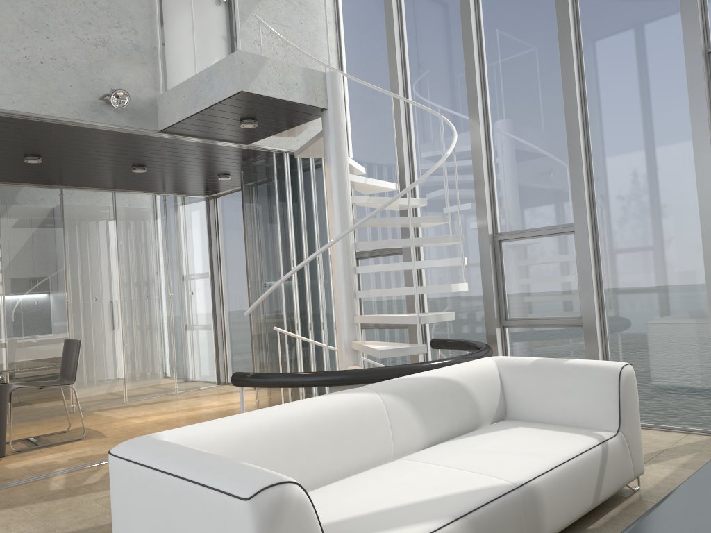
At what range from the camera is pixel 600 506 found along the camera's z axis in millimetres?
3177

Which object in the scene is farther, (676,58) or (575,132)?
(575,132)

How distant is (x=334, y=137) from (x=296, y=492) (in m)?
3.71

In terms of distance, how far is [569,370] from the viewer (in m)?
3.49

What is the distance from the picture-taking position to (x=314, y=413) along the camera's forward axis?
273 centimetres

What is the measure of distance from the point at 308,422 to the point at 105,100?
355 cm

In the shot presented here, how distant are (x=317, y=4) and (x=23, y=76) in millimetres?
3347

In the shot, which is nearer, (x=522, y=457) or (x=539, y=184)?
(x=522, y=457)

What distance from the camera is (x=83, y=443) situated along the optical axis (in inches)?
220

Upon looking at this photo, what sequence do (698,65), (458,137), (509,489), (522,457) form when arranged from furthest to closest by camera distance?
(458,137)
(698,65)
(522,457)
(509,489)

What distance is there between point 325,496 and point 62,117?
12.3 feet

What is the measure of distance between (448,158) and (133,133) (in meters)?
2.88

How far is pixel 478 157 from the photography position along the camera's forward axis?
5.56 meters

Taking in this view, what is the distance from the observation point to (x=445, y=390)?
11.0ft

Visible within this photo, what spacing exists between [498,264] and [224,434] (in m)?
3.67

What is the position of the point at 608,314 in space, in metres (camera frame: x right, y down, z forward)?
(2.00, 0.38, 4.88)

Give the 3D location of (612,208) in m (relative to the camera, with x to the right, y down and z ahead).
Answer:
(2.02, -0.46, 4.84)

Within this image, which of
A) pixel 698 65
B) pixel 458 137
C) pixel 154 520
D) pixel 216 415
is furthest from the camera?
pixel 216 415

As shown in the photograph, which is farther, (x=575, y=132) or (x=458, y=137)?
(x=458, y=137)

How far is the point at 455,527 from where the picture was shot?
219 cm

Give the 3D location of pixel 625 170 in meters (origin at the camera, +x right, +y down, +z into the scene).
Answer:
(2.09, -0.74, 4.76)

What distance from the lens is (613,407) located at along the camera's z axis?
3263 millimetres

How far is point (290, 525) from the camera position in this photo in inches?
65.8
